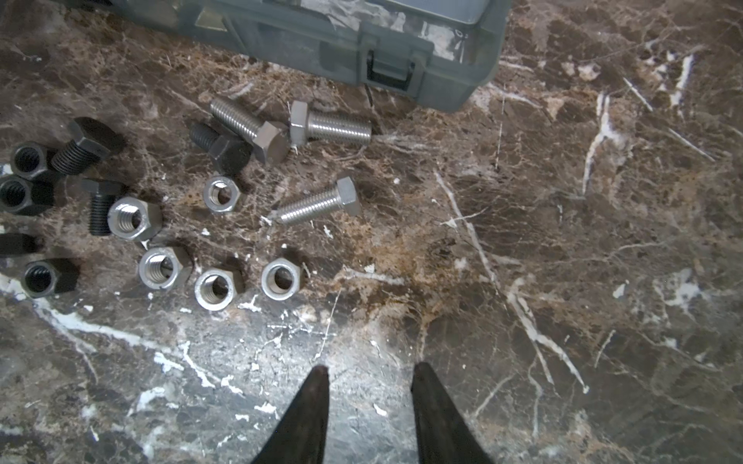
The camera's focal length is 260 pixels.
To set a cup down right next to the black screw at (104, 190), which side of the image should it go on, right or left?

left

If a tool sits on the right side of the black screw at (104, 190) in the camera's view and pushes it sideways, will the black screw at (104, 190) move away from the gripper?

yes

